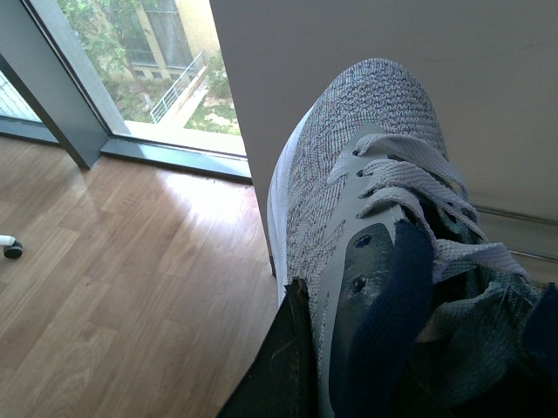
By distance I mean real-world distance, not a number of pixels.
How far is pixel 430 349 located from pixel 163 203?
1.266m

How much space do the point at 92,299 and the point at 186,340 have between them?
348mm

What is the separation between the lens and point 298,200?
12.8cm

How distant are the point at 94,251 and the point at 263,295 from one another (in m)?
0.614

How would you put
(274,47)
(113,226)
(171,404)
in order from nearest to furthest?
(274,47) < (171,404) < (113,226)

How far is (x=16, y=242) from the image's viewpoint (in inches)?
47.53

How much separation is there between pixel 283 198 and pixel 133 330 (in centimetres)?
99.0

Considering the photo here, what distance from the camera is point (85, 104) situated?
1401 millimetres

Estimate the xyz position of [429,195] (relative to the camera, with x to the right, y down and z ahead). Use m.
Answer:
(0.043, -0.005, 0.098)

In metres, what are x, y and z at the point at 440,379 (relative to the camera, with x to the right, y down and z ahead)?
(0.044, 0.045, 0.095)

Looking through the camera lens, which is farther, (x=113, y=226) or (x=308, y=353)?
(x=113, y=226)

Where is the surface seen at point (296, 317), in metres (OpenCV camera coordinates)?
(0.004, 0.023, 0.078)

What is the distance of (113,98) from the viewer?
1374 millimetres

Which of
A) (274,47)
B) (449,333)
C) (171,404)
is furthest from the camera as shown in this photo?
(171,404)

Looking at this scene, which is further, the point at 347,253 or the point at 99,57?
the point at 99,57

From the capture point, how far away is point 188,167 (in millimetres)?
1321

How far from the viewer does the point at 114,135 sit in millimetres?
1486

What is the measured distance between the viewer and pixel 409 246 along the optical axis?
71mm

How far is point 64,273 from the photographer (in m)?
1.128

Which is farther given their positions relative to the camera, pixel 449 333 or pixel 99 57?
pixel 99 57

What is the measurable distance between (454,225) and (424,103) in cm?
8.7

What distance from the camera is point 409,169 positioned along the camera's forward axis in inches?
3.90

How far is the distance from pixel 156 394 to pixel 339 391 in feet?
3.154
